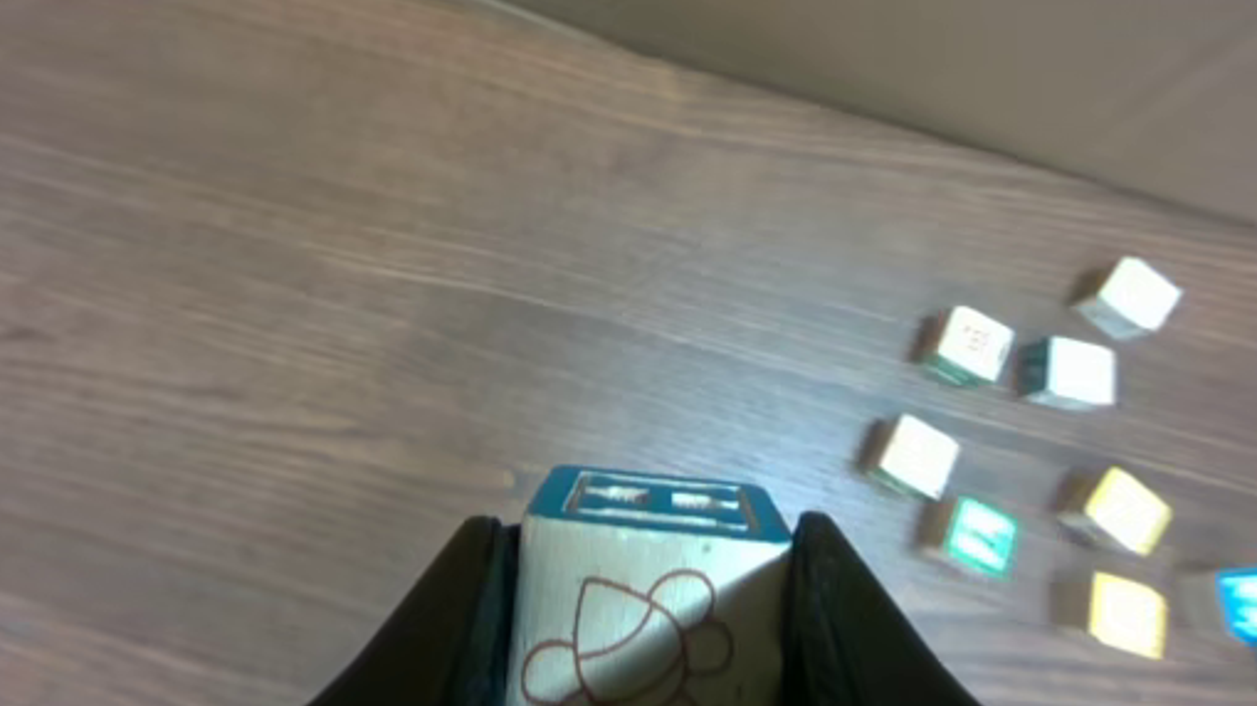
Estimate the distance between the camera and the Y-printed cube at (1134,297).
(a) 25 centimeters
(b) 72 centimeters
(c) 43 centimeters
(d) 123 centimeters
(c) 43 centimeters
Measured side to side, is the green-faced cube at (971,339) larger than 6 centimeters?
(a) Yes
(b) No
(b) No
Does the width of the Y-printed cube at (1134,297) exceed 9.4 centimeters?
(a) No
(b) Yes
(a) No
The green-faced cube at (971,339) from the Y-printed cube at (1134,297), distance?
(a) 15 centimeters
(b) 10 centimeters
(b) 10 centimeters
